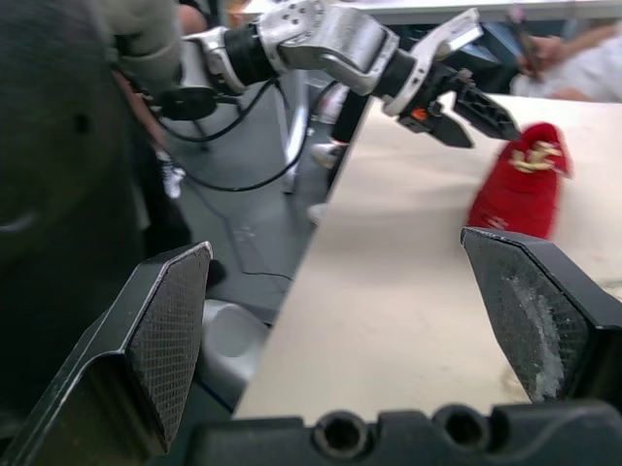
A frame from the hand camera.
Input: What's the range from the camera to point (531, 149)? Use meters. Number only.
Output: 0.364
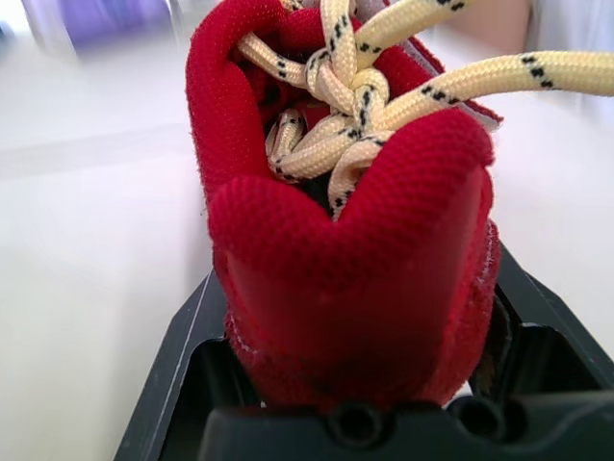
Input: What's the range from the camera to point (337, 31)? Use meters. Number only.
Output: 0.063
